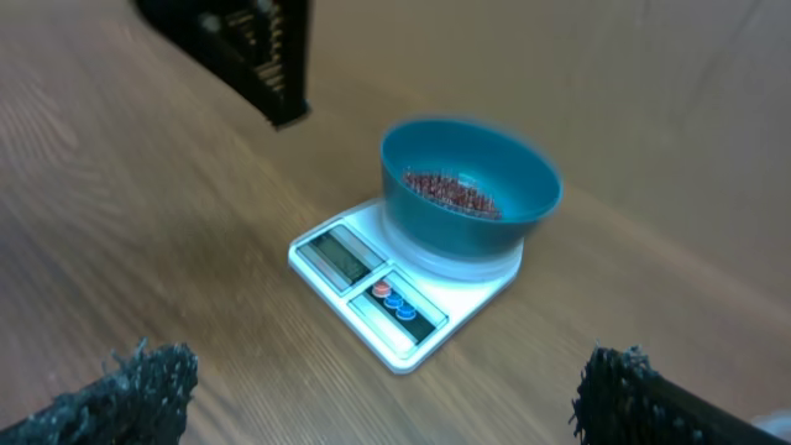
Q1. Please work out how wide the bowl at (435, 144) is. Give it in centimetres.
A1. 16.2 cm.

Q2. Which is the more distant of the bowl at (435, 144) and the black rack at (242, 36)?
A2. The bowl.

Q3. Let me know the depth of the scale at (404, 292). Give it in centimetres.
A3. 34.0 cm.

